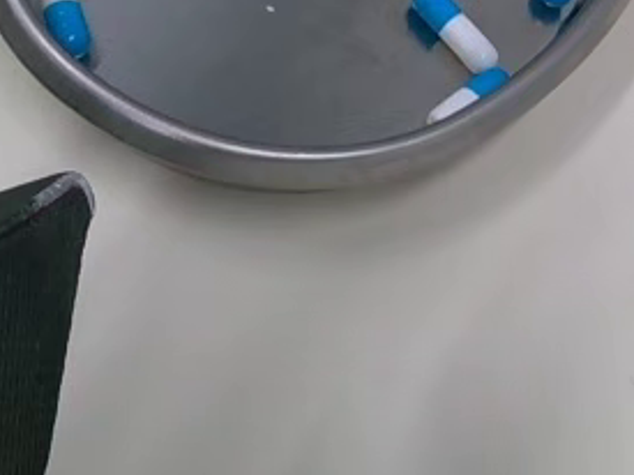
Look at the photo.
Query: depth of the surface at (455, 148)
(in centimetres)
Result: approx. 17.3 centimetres
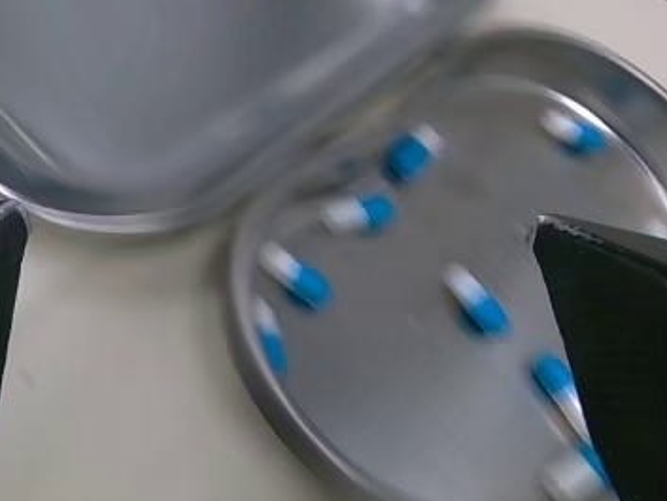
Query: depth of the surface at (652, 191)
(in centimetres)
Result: approx. 25.7 centimetres
